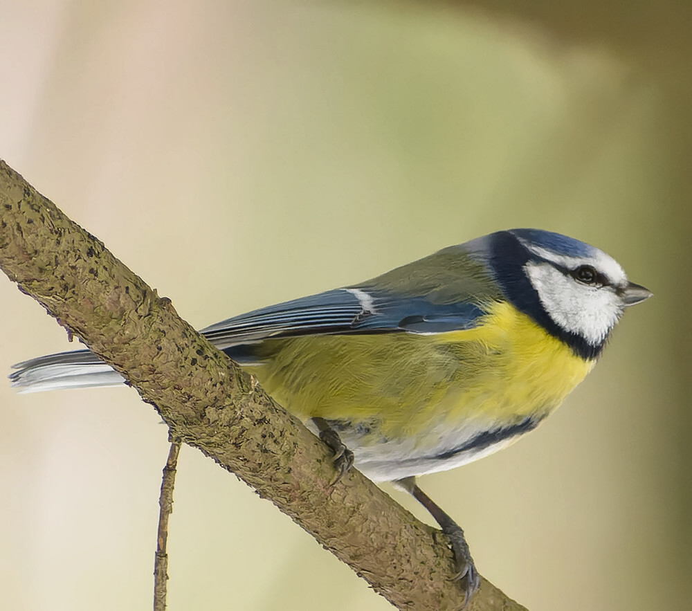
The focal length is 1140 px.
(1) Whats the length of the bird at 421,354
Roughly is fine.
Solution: roughly 5 inches
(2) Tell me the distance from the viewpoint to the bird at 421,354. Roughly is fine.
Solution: roughly 8 inches
